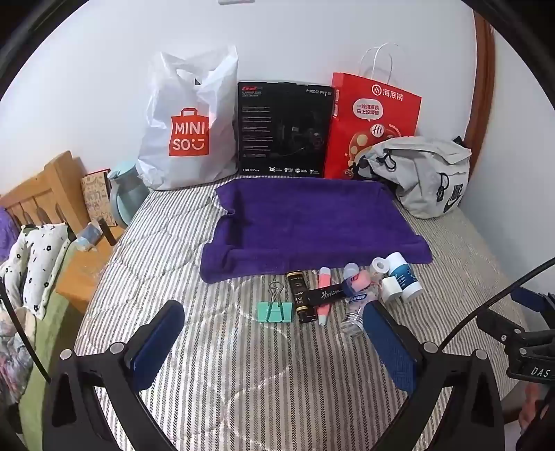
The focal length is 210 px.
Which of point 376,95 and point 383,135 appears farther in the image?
point 383,135

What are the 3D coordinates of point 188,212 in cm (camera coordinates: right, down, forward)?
(-17.5, -5.7, 40.8)

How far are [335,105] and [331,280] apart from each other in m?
0.369

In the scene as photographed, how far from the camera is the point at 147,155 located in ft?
1.320

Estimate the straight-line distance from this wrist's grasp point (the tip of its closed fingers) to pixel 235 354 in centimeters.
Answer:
13.7

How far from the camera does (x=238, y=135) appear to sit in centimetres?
44.0

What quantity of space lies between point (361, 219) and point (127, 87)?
0.715 meters

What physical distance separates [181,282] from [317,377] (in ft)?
0.736

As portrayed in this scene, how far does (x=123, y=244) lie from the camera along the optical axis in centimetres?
33.7

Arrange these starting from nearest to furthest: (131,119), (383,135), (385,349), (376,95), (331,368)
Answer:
(385,349) < (331,368) < (376,95) < (383,135) < (131,119)

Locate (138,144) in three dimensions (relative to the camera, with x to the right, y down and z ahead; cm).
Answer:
(-41.6, -29.5, 50.7)

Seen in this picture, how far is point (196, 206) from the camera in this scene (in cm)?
42.1

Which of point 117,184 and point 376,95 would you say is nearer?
point 376,95

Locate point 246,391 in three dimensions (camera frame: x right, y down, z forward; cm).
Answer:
(-3.0, 16.4, 18.6)

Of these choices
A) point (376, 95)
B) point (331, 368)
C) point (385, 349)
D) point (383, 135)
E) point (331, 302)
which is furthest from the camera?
point (383, 135)

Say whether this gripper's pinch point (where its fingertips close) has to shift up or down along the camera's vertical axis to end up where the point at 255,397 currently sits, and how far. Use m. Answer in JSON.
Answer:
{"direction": "down", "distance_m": 0.133}

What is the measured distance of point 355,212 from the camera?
413 mm

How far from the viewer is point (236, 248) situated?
29.0 cm

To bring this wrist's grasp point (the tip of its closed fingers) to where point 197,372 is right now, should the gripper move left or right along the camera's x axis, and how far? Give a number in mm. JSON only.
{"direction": "left", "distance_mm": 88}

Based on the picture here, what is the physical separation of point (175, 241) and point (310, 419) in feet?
1.107

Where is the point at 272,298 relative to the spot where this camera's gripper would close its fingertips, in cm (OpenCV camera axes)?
(-0.2, 4.2, 14.7)

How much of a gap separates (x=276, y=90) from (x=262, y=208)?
259 millimetres

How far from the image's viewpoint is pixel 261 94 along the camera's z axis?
375mm

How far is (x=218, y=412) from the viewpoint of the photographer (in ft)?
0.542

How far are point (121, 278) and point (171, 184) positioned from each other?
25.3cm

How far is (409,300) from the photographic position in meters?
0.265

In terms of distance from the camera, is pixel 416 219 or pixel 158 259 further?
pixel 416 219
